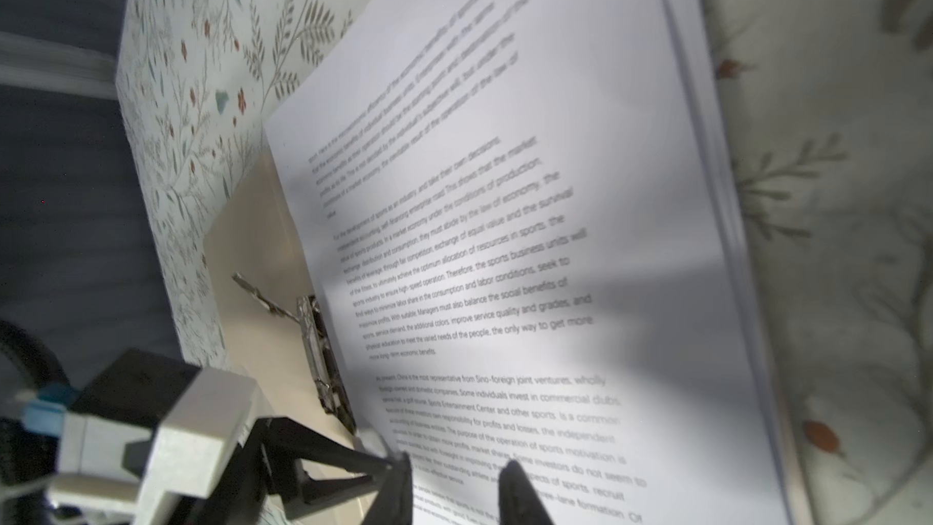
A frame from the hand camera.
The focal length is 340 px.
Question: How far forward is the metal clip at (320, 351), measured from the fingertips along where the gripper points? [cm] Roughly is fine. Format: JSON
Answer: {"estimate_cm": 14}

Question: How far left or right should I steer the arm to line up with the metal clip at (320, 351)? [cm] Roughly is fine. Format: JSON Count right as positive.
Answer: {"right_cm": -10}

